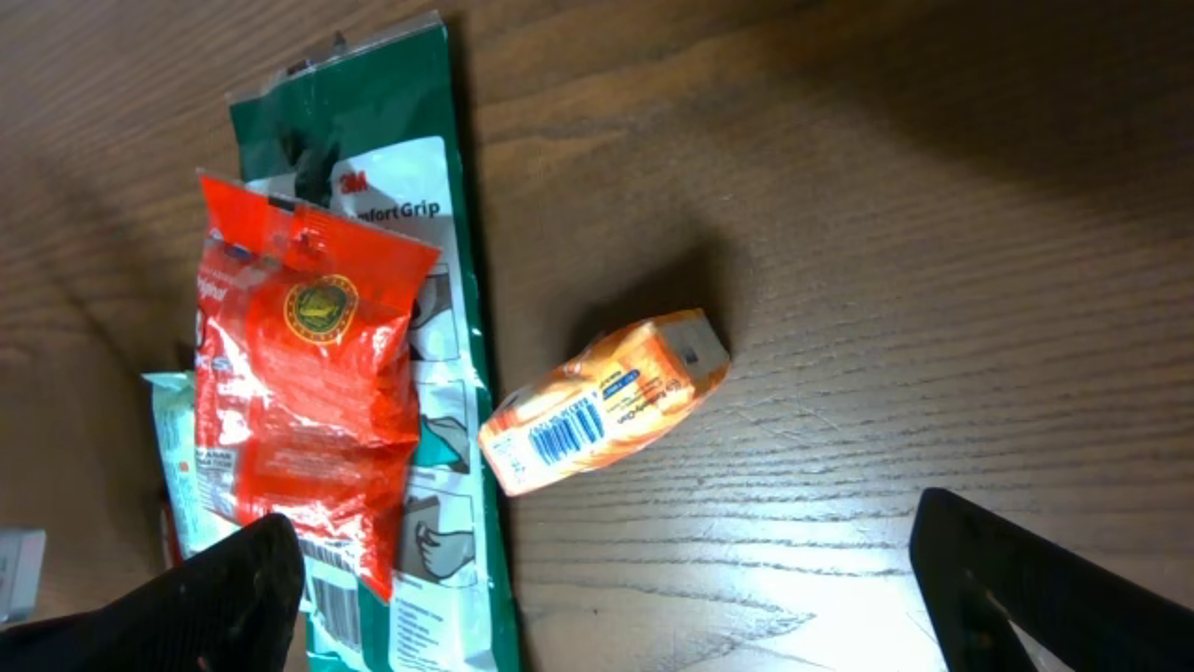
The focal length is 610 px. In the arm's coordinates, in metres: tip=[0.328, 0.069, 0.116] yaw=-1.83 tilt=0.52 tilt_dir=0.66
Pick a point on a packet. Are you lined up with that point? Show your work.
Packet: pixel (579, 420)
Where the gripper would land: (745, 393)
Offset right in the image: about -0.038 m
Offset up in the image: about -0.001 m
Image right, in the arm's axes = (cos(yaw), sin(yaw)) = (cos(-1.83), sin(-1.83)) = (-0.256, -0.967)
Image up, in the arm's axes = (-sin(yaw), cos(yaw)) = (0.967, -0.256)
Move = offset right * image right + offset up * image up = -0.038 * (-0.256, -0.967) + (-0.001) * (0.967, -0.256) = (0.009, 0.037) m
New position = tip + move = (0.328, 0.069) + (0.009, 0.037) = (0.337, 0.106) m
Distance to move = sqrt(0.009^2 + 0.037^2) = 0.038 m
Lined up (within 0.02 m)? 0.038 >= 0.02, so no
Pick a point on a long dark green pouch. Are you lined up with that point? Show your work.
Long dark green pouch: pixel (346, 129)
Where the gripper would land: (745, 393)
Offset right in the image: about -0.167 m
Offset up in the image: about 0.099 m
Image right, in the arm's axes = (cos(yaw), sin(yaw)) = (cos(-1.83), sin(-1.83)) = (-0.256, -0.967)
Image up, in the arm's axes = (-sin(yaw), cos(yaw)) = (0.967, -0.256)
Move = offset right * image right + offset up * image up = -0.167 * (-0.256, -0.967) + 0.099 * (0.967, -0.256) = (0.138, 0.136) m
New position = tip + move = (0.328, 0.069) + (0.138, 0.136) = (0.466, 0.205) m
Distance to move = sqrt(0.138^2 + 0.136^2) = 0.194 m
Lined up (within 0.02 m)? 0.194 >= 0.02, so no
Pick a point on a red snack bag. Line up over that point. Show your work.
Red snack bag: pixel (312, 277)
Where the gripper would land: (745, 393)
Offset right in the image: about -0.150 m
Offset up in the image: about 0.039 m
Image right, in the arm's axes = (cos(yaw), sin(yaw)) = (cos(-1.83), sin(-1.83)) = (-0.256, -0.967)
Image up, in the arm's axes = (-sin(yaw), cos(yaw)) = (0.967, -0.256)
Move = offset right * image right + offset up * image up = -0.150 * (-0.256, -0.967) + 0.039 * (0.967, -0.256) = (0.076, 0.135) m
New position = tip + move = (0.328, 0.069) + (0.076, 0.135) = (0.404, 0.204) m
Distance to move = sqrt(0.076^2 + 0.135^2) = 0.155 m
Lined up to begin with (within 0.02 m)? 0.155 >= 0.02, so no
